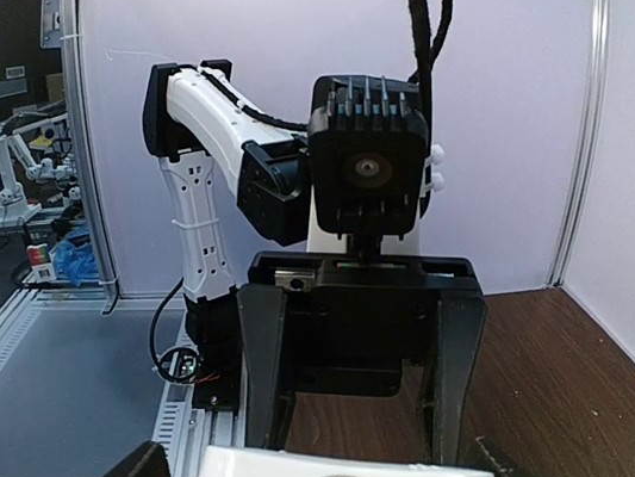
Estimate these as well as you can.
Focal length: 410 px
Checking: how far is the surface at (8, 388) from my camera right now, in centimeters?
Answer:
50.9 centimeters
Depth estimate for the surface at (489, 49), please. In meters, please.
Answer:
0.655 meters
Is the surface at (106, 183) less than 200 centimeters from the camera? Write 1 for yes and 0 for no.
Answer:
1
